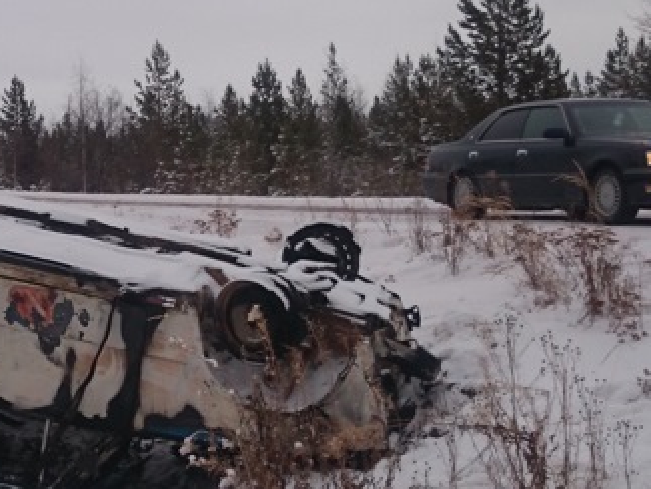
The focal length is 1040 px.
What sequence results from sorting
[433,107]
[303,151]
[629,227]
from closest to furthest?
[629,227] → [433,107] → [303,151]

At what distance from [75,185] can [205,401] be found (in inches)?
1691

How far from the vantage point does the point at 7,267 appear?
17.2 ft

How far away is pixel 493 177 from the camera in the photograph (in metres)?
11.9

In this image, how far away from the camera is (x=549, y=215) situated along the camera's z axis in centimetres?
1264

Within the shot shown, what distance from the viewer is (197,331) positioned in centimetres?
527

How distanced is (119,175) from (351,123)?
10.7 m

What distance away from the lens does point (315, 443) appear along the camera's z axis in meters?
5.17

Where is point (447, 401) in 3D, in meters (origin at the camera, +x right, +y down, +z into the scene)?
(0.70, 0.93, 6.37)

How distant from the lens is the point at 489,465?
16.5 ft

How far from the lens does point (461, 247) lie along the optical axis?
9.20 m

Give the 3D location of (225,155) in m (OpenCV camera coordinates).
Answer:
(-4.04, -3.59, 42.08)

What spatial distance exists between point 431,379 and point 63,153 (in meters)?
46.4

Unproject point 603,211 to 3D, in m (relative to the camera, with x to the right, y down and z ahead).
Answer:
(2.66, -0.32, 10.93)

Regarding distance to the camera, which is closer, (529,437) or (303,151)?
(529,437)

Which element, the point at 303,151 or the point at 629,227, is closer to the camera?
the point at 629,227

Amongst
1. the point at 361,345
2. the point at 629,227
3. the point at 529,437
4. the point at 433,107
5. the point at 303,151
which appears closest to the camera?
the point at 529,437

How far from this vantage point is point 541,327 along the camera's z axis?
722cm

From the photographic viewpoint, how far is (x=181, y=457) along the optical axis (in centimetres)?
609

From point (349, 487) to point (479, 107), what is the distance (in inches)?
1117

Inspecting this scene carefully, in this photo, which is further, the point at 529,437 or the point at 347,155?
the point at 347,155

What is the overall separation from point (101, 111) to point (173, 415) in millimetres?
56315

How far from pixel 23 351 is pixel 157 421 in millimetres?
788
